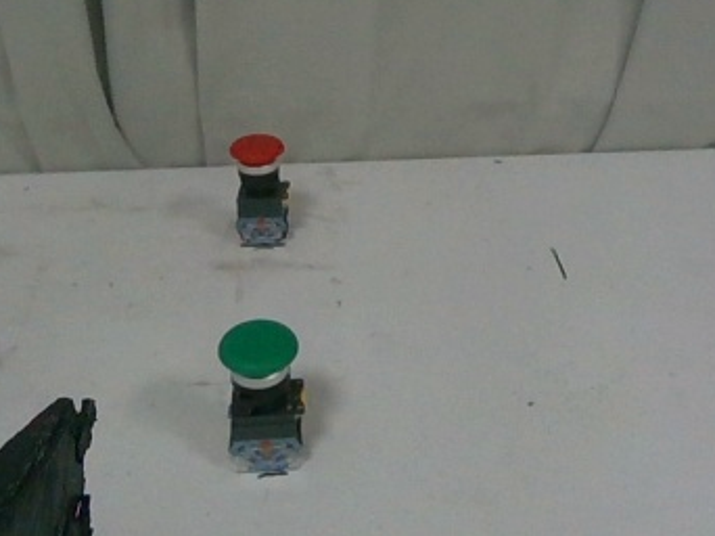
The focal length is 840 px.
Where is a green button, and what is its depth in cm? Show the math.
Position in the image: (256, 350)
Endpoints: (223, 365), (291, 332)
Size in pixels = √((291 − 223)² + (365 − 332)²) = 76 px
Actual size ≈ 3.8 cm
Depth = focal length × actual size ÷ size in pixels = 840 × 3.8 ÷ 76 = 42.0 cm
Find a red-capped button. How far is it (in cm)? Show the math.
Position in the image: (251, 151)
Endpoints: (231, 150), (283, 150)
Size in pixels = 283 − 231 = 52 px
Actual size ≈ 3.7 cm
Depth = focal length × actual size ÷ size in pixels = 840 × 3.7 ÷ 52 = 59.8 cm
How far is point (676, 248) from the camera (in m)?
0.598
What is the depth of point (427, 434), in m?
0.452
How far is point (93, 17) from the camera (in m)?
0.633
